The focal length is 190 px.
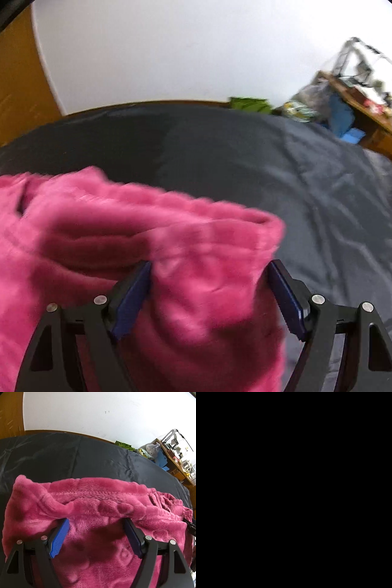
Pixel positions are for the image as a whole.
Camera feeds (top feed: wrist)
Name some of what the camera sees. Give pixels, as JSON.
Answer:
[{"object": "fleece", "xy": [136, 235]}]

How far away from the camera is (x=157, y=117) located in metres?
0.303

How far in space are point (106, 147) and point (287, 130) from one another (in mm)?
306

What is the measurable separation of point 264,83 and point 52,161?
1391 mm

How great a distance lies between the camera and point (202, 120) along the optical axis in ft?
0.974

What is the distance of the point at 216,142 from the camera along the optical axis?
269 millimetres

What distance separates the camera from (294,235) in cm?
19.5

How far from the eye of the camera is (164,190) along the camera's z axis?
22.7cm

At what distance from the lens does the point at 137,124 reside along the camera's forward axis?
297mm

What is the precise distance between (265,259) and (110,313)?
0.090 metres

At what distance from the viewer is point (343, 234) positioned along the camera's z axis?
0.628 ft

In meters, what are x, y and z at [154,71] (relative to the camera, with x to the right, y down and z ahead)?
(-0.312, -0.909, 1.126)

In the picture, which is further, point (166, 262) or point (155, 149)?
point (155, 149)

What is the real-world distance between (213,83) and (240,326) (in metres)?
1.444

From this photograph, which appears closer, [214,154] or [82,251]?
[82,251]

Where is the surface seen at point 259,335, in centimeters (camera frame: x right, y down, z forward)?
(3.6, 8.0, 8.1)

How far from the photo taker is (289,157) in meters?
0.256

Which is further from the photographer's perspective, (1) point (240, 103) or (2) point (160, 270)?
(1) point (240, 103)
